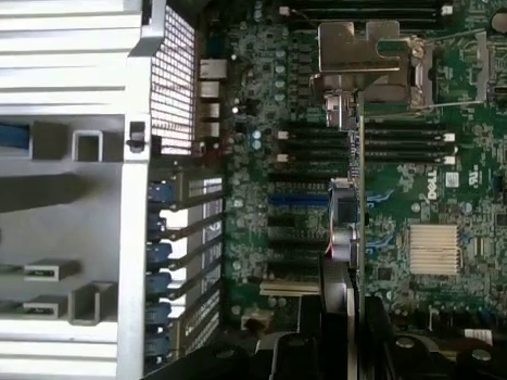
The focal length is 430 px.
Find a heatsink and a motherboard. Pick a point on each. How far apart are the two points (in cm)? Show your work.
Heatsink: at (434, 250), depth ≈ 38.2 cm
Motherboard: at (459, 152), depth ≈ 39.2 cm
Difference across the image ≈ 9.1 cm
Depth difference = 39.2 − 38.2 = 1.0 cm
Total distance = √(difference across the image² + depth difference²) = √(9.1² + 1.0²) = 9.2 cm
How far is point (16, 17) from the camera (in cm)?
44.9
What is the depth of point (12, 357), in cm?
43.3
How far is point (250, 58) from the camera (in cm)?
40.8
